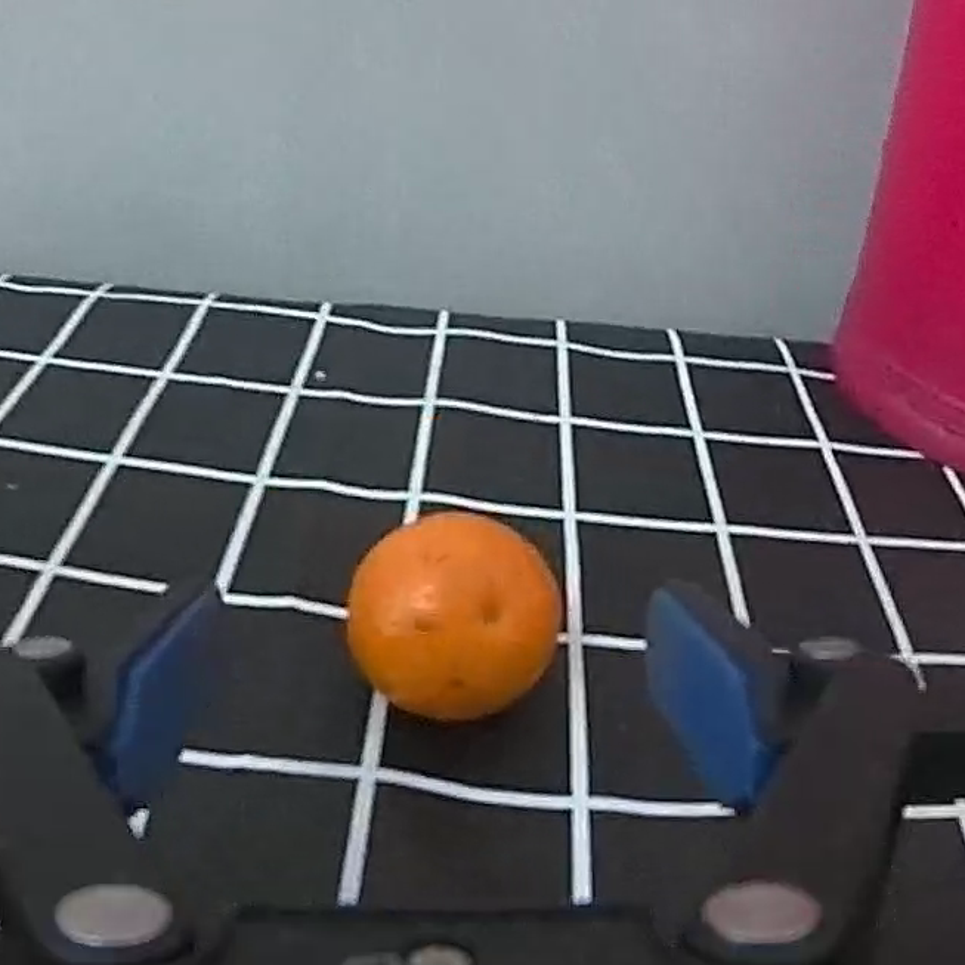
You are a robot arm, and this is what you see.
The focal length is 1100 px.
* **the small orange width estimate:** 4 centimeters.
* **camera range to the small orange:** 19 centimeters.
